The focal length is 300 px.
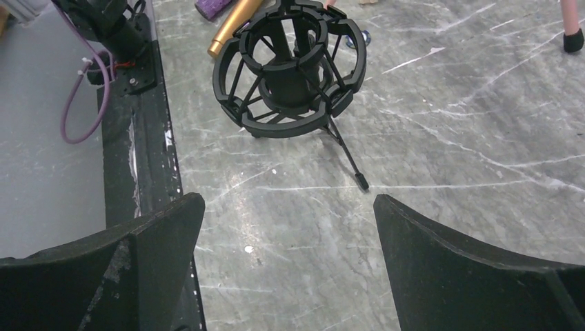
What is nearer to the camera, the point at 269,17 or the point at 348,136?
the point at 269,17

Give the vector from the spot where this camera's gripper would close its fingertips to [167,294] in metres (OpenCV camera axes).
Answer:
(-0.043, 0.030, -0.038)

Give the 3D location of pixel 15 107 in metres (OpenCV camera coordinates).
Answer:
(-0.541, -0.108, 0.568)

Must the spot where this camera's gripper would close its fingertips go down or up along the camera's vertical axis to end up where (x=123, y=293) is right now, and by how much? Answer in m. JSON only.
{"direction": "down", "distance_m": 0.018}

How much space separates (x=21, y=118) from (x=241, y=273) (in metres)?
0.532

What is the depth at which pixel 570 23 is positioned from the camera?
372mm

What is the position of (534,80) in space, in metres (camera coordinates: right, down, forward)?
(0.311, -0.110, 0.390)

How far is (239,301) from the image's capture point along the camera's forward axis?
1.152 ft

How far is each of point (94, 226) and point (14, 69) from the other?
457mm

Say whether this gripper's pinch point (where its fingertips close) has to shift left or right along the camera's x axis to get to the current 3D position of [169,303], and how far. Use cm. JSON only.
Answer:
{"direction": "left", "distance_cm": 4.3}

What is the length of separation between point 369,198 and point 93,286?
328mm

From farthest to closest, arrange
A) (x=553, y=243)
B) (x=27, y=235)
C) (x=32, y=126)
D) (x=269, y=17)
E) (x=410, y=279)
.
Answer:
1. (x=32, y=126)
2. (x=27, y=235)
3. (x=553, y=243)
4. (x=269, y=17)
5. (x=410, y=279)

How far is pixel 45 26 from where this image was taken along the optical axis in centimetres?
66.0

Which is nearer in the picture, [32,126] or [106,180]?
[106,180]

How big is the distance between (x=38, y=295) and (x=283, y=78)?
0.139 metres

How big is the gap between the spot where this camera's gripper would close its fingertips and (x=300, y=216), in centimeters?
23.4

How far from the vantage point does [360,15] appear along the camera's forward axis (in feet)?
1.626

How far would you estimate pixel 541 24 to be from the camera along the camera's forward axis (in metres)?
0.421

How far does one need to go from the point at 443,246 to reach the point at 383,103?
36.5 cm

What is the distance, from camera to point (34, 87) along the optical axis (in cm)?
58.2

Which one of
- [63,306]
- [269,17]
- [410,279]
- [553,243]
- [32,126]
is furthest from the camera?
[32,126]

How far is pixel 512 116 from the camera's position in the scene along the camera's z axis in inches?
14.78

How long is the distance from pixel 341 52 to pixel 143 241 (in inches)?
17.44

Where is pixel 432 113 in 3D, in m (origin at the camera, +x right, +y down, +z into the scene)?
(0.180, -0.068, 0.399)

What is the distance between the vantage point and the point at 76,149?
0.495 meters

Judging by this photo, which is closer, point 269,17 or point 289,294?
point 269,17

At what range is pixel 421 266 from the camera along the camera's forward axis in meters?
0.093
